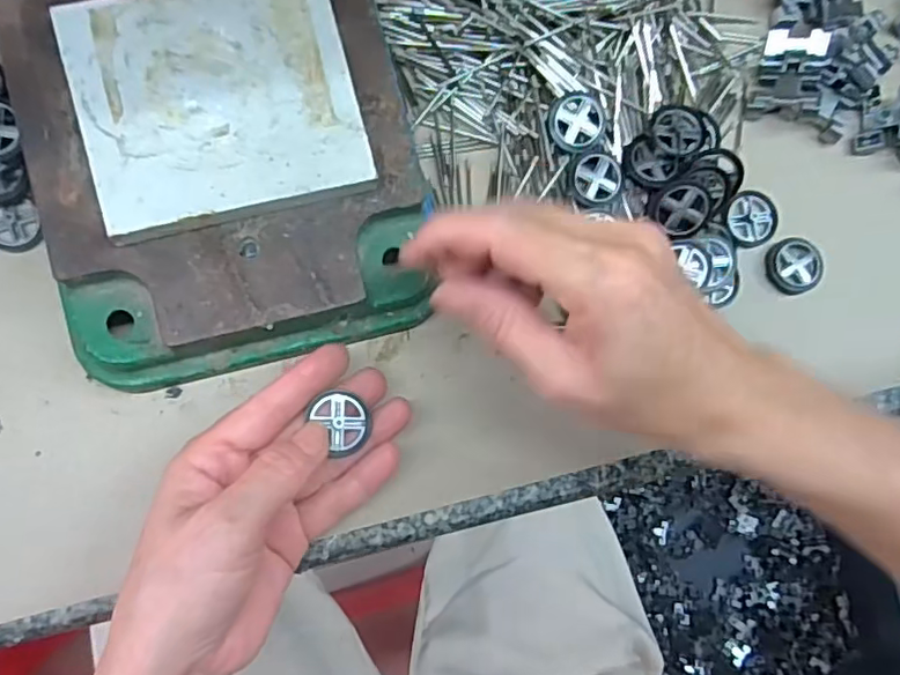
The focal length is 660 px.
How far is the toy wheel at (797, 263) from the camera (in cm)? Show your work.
Edges: (764, 266), (824, 266)
True span ≈ 3.0 cm
Apparent span = 824 − 764 = 60 px
Distance = focal length × true span ÷ apparent span = 660 × 3.0 ÷ 60 = 33.0 cm
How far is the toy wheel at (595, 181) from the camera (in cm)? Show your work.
Edges: (595, 152), (595, 209)
True span ≈ 2.7 cm
Apparent span = 209 − 152 = 57 px
Distance = focal length × true span ÷ apparent span = 660 × 2.7 ÷ 57 = 31.3 cm
